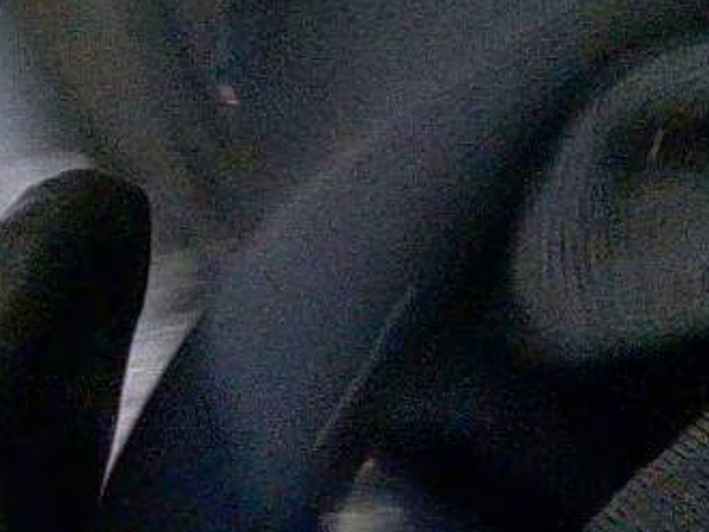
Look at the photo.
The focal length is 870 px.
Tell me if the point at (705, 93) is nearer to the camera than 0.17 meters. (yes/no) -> Yes.
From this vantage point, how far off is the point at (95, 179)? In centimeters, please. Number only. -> 8.4
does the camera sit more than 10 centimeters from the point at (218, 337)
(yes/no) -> No.
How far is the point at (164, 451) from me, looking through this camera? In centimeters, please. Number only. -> 7.5
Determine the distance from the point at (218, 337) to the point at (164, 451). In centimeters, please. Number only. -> 1.1
